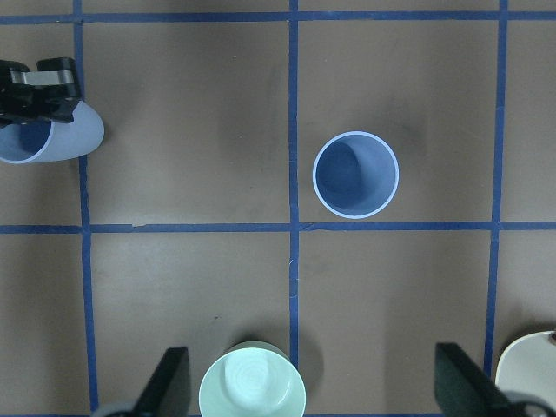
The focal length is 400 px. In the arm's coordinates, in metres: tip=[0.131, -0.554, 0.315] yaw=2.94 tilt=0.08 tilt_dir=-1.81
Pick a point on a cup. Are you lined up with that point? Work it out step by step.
Cup: at (356, 171)
Spot straight below the gripper: (290, 248)
Error right in the picture ≈ 0.078 m
Error up in the picture ≈ 0.088 m
Picture right, in the arm's axes = (cos(yaw), sin(yaw)) = (cos(2.94), sin(2.94)) = (-0.980, 0.200)
Picture up, in the arm's axes = (-sin(yaw), cos(yaw)) = (-0.200, -0.980)
Move = error right · picture right + error up · picture up = 0.078 · (-0.980, 0.200) + 0.088 · (-0.200, -0.980) = (-0.094, -0.071) m
New position = tip + move = (0.131, -0.554) + (-0.094, -0.071) = (0.037, -0.625) m
Distance to move = √((-0.094)² + (-0.071)²) = 0.118 m
Lined up (within 0.02 m)? 0.118 ≥ 0.02, so no
